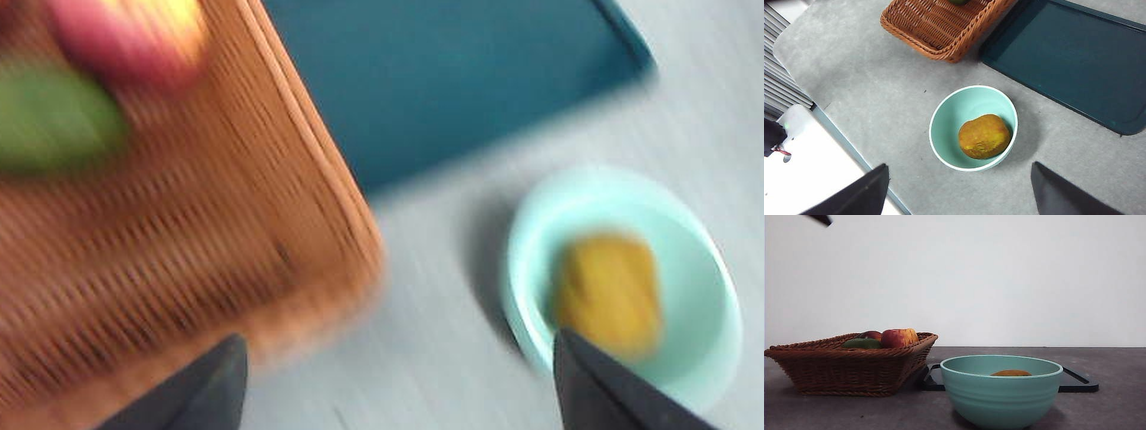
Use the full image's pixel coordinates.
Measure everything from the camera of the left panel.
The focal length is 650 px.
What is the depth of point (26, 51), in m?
0.352
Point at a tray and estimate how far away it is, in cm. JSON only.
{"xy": [450, 49], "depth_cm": 42.4}
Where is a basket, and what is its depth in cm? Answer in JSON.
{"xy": [135, 208], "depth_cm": 32.7}
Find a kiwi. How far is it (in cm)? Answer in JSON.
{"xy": [608, 295], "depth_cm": 33.3}
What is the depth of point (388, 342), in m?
0.341
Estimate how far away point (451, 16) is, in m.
0.436
